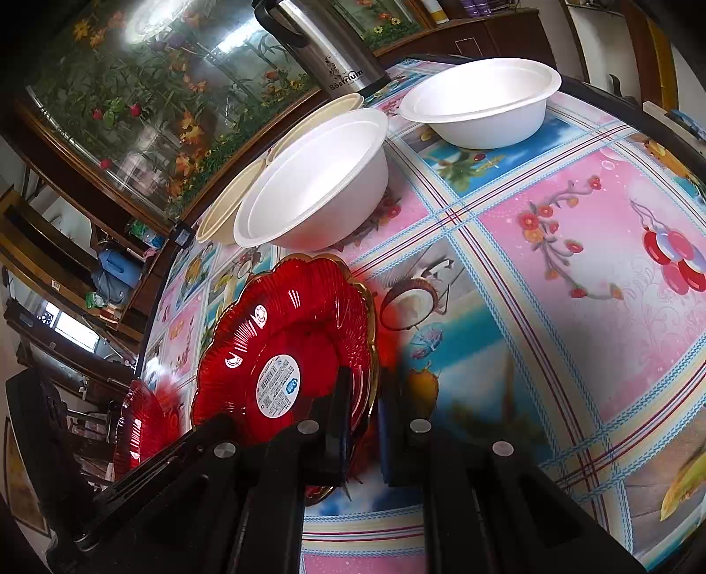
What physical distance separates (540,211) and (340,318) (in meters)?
0.130

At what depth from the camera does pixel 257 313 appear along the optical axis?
190 millimetres

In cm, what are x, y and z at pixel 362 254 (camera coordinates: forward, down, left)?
(18.3, -3.4, -0.2)

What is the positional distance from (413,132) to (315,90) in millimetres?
1088

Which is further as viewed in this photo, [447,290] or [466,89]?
[466,89]

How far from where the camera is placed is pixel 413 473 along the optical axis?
6.4cm

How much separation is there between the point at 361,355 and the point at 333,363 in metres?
0.026

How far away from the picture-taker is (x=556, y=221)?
0.111 metres

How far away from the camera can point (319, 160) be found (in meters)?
0.230

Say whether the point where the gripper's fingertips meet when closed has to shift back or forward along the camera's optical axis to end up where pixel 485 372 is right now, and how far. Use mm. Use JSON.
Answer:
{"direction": "back", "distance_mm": 26}

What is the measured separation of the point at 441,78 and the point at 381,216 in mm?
154

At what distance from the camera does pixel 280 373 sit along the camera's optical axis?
0.168 m

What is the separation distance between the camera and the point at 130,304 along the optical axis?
4.525 feet

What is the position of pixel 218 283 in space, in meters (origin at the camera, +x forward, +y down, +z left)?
(0.311, -0.026, 0.179)

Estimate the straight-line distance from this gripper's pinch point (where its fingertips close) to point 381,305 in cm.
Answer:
4.4

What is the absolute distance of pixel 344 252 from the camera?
194 millimetres

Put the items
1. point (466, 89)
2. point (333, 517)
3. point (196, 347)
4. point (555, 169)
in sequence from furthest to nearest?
point (196, 347) → point (466, 89) → point (555, 169) → point (333, 517)

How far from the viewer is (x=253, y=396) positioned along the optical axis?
0.573ft

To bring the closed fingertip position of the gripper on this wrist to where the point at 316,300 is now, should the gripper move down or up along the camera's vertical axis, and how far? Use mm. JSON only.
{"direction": "up", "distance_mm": 38}

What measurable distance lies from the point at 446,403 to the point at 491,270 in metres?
0.068

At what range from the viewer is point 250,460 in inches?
2.63

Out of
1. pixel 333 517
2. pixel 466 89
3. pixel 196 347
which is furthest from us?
pixel 196 347

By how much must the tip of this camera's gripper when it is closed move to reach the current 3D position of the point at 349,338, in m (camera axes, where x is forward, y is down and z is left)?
(0.015, -0.018, 0.007)

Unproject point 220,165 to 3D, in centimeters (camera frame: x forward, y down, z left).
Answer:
(112.9, -70.7, 71.4)

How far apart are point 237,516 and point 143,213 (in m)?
1.733

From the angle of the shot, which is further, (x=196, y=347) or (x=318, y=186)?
(x=196, y=347)

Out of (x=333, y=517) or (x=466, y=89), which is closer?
(x=333, y=517)
